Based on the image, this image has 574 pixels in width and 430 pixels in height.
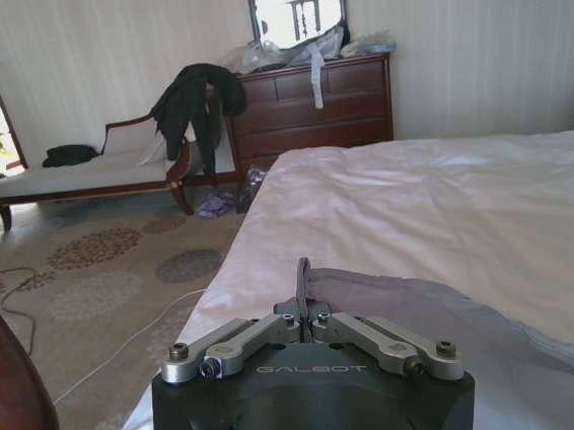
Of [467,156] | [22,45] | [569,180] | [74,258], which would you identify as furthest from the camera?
[22,45]

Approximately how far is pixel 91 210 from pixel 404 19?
2891mm

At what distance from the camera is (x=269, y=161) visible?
2963 mm

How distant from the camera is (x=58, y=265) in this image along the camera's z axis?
2.38 meters

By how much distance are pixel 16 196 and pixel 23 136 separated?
90.9 centimetres

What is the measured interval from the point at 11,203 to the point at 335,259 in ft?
10.87

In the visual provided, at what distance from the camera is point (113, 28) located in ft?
10.48

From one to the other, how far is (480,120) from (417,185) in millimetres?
2578

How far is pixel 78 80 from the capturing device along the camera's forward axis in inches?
133.16

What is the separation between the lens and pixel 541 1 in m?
2.81

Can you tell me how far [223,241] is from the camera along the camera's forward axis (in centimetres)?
236.4

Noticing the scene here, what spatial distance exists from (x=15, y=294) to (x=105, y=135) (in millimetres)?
1841

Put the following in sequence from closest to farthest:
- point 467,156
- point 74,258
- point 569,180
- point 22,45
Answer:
point 569,180 < point 467,156 < point 74,258 < point 22,45

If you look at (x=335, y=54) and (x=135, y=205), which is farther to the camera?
(x=135, y=205)

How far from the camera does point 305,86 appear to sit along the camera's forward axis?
2.73 meters

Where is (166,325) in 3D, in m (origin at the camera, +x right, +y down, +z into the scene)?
(-0.504, 0.462, 1.660)

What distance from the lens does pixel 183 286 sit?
1.94m

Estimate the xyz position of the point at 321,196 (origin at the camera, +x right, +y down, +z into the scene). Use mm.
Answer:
(85, -46, 983)

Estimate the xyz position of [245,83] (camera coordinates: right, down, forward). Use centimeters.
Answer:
(-28.6, -91.4, 277.8)

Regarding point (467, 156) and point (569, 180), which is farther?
point (467, 156)

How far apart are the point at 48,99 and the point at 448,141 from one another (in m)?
3.52

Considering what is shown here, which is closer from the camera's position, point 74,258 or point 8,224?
point 74,258

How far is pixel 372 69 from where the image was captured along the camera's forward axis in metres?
2.64
